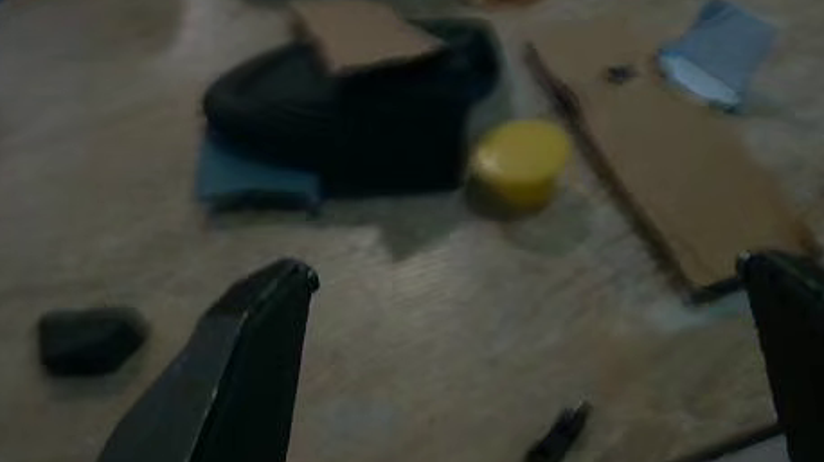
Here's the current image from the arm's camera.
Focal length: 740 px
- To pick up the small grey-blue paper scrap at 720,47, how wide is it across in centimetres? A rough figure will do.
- 3 centimetres.
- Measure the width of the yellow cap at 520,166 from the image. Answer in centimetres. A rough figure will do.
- 3 centimetres.
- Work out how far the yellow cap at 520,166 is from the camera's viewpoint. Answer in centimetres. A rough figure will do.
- 23 centimetres.
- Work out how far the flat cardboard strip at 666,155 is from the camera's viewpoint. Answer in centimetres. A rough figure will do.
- 24 centimetres.
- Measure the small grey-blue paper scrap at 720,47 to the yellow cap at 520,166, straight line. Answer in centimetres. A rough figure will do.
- 10 centimetres.
